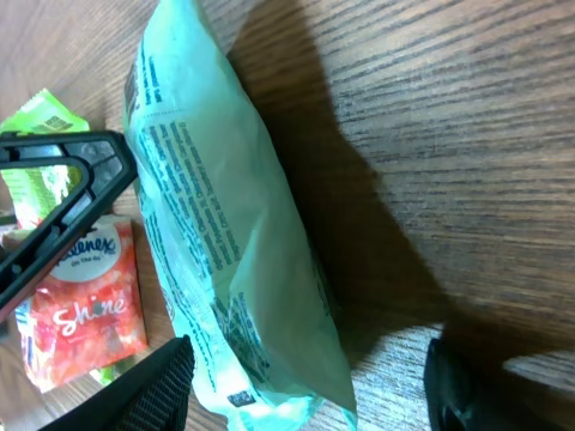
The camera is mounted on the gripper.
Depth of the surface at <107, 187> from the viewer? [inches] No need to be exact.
5 inches
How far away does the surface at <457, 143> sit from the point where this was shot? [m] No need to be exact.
0.08 meters
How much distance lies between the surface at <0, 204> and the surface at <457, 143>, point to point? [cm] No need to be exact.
50 centimeters
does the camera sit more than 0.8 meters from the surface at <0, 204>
no
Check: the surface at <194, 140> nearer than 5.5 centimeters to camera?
no
